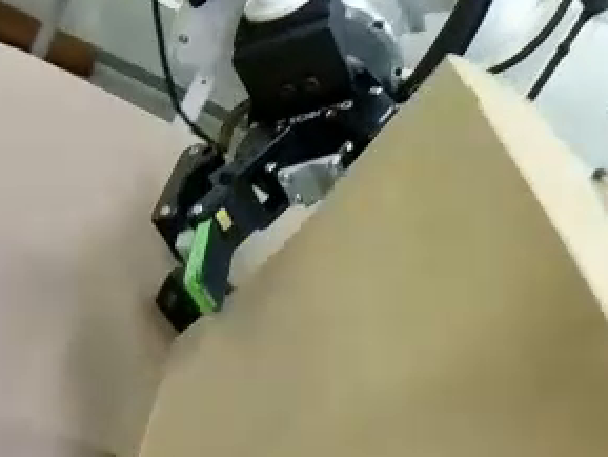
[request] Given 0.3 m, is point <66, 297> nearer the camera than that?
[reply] Nope.
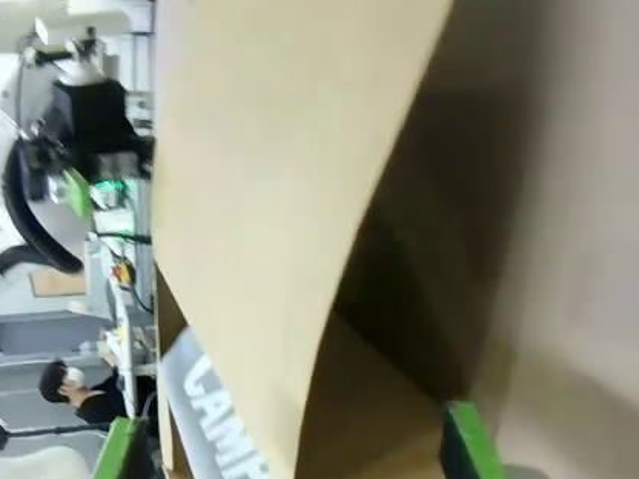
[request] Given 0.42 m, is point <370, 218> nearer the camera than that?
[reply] Yep.
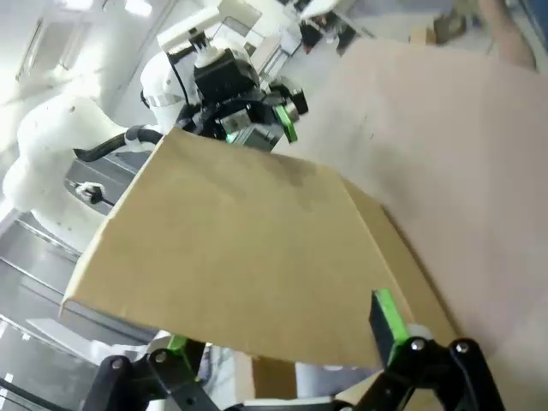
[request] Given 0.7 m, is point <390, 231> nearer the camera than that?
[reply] Yep.
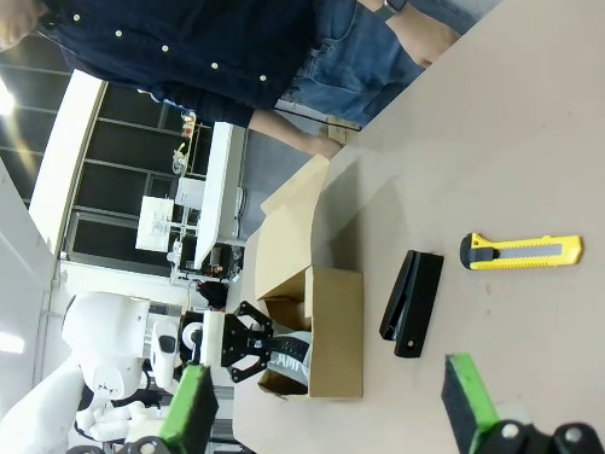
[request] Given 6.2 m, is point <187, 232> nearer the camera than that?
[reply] Yep.
